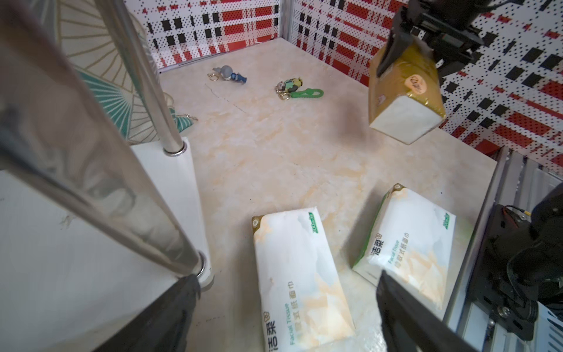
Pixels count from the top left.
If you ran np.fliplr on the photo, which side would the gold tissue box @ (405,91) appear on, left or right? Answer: Left.
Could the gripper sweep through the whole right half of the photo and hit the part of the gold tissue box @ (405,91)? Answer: Yes.
